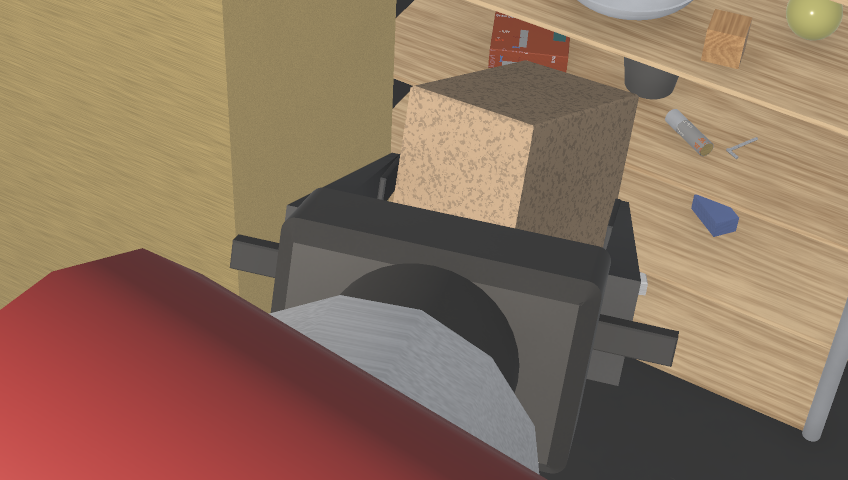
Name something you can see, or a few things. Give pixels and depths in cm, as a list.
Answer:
- box [518, 149]: 47.4 cm

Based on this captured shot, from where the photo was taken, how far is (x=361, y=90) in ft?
5.037

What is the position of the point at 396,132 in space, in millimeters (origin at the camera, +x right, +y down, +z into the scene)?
(-34, -132, 1835)

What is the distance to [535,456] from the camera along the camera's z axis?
0.309 metres

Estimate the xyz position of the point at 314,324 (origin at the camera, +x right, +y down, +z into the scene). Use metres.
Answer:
(-0.022, 0.017, 0.295)

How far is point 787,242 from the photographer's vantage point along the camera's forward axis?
1720mm

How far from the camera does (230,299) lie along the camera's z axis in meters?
0.264

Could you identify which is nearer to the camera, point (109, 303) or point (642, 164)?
point (109, 303)

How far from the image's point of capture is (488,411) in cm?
29.1

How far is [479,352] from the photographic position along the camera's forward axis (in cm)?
30.5

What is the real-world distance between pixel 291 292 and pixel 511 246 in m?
0.057

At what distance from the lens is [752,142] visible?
5.355 feet

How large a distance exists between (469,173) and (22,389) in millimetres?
270

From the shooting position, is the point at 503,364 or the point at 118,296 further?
the point at 503,364

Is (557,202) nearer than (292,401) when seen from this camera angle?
No

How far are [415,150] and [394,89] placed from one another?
64.79 inches

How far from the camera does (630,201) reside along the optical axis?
1760 millimetres

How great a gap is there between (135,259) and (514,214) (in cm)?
23.0
